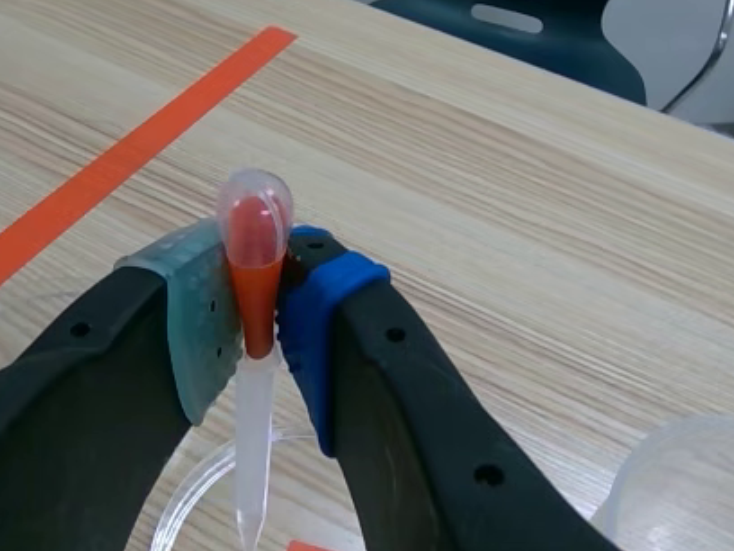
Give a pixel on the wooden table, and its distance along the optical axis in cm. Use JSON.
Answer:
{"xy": [513, 222], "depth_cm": 33.2}

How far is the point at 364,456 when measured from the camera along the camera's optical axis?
8.7 centimetres

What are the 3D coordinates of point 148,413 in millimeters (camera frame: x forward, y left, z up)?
(92, 29, -18)

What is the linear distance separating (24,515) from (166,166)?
0.873 feet

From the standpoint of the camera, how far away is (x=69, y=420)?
0.075 metres

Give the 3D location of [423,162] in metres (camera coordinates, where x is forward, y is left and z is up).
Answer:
(0.350, -0.028, 0.056)

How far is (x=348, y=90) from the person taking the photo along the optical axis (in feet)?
1.248

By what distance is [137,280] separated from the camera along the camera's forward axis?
0.093 m

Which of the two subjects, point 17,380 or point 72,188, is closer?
point 17,380

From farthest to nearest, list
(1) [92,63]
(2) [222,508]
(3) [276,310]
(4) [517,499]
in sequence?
1. (1) [92,63]
2. (2) [222,508]
3. (3) [276,310]
4. (4) [517,499]

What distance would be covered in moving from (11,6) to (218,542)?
1.078ft

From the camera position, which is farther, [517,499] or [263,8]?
[263,8]

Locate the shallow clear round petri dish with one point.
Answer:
(175, 530)

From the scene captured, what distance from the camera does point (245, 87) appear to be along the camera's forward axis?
1.202 ft

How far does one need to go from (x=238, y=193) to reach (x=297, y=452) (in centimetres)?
15.8

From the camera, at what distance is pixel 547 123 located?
0.391 metres

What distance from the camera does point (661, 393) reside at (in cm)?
28.1

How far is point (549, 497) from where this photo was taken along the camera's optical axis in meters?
0.065

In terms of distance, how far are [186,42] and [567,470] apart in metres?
0.295
